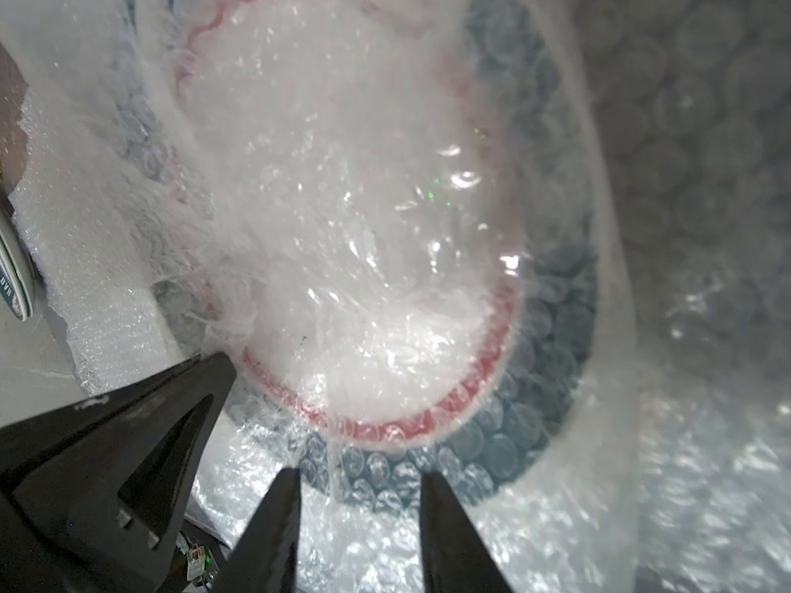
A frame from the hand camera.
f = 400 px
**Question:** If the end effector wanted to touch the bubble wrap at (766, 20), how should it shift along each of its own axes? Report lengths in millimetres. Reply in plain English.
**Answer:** The move is 69 mm right, 91 mm up and 18 mm forward.

